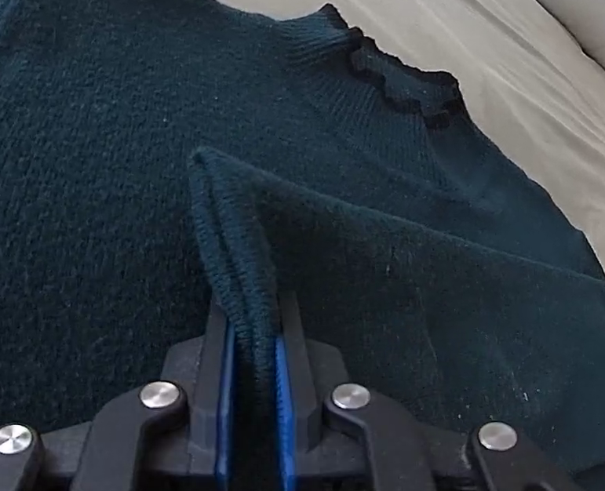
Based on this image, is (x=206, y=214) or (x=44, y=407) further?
(x=206, y=214)

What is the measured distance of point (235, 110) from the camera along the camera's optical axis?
17.2 centimetres

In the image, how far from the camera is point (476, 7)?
54.7 cm

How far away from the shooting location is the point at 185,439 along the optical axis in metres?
0.075

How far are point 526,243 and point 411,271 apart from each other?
145 millimetres

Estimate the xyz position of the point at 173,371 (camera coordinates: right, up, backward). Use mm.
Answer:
(-25, -26, -93)

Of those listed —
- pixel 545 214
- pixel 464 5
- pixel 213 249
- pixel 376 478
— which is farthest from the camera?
pixel 464 5

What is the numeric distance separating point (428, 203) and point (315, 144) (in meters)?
0.076

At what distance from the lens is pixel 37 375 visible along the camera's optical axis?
0.102 m

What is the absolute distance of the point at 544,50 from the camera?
68.2 cm

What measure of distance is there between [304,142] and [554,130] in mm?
425

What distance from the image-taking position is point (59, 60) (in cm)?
12.8

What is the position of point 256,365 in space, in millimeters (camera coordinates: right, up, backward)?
(-10, -28, -108)

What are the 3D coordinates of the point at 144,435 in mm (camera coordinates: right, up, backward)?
(-25, -32, -71)

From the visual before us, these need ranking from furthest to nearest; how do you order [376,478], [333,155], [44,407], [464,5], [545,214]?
[464,5], [545,214], [333,155], [44,407], [376,478]

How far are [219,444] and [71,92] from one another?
4.37 inches

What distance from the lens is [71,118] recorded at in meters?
0.126

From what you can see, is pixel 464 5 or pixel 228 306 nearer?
pixel 228 306

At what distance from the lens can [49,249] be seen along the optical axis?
11.5 cm

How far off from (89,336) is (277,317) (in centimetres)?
5.0

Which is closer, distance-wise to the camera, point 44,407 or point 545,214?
point 44,407

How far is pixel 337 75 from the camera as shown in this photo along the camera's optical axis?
22.4cm
